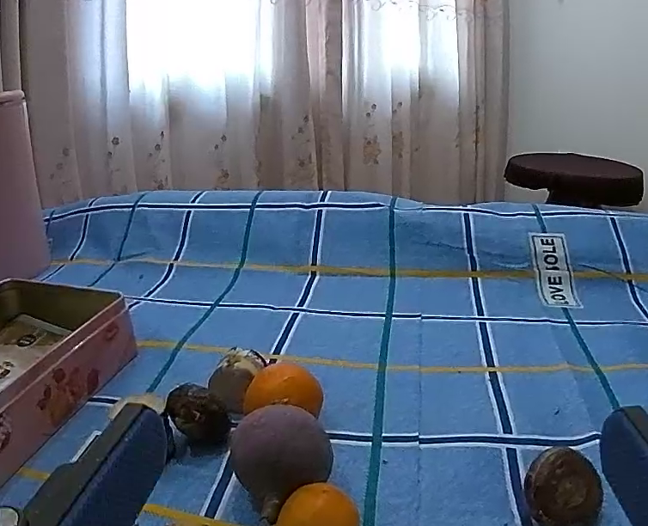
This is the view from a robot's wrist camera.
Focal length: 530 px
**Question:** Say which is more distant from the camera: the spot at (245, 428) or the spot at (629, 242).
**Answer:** the spot at (629, 242)

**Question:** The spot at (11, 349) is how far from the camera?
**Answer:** roughly 0.39 m

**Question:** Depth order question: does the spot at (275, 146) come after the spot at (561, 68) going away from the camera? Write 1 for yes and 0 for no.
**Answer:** 0

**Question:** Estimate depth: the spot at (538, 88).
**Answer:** roughly 2.40 m

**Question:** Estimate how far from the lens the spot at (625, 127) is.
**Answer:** roughly 2.15 m

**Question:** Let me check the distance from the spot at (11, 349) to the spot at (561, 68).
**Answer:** roughly 2.59 m

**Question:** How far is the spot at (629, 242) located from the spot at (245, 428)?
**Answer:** roughly 0.42 m

